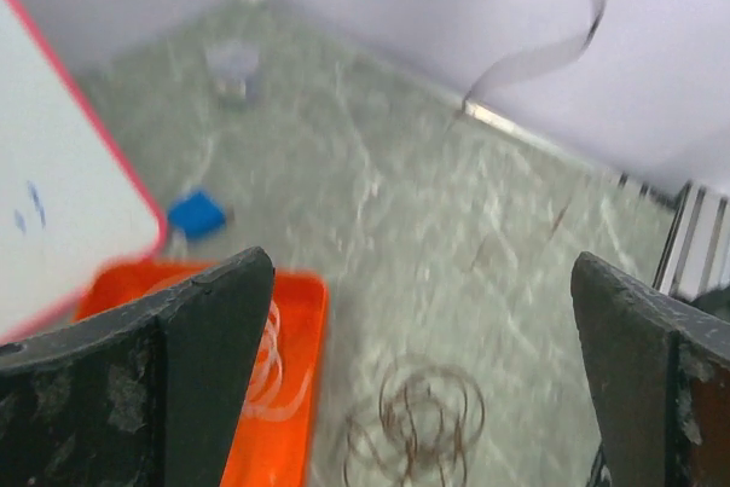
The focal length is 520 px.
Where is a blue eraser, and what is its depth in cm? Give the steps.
Location: (198, 218)
Opposite edges: (177, 228), (216, 203)
Size in pixels = √((216 - 177)² + (228 - 203)²) = 46 px
Real size ≈ 4.3 cm
Distance = focal length · real size / size in pixels = 520 · 4.3 / 46 = 48.6 cm
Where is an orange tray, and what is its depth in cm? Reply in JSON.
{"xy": [270, 451], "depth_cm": 39.9}
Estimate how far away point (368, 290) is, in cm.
50.6
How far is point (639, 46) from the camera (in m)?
0.604
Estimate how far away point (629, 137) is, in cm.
68.3
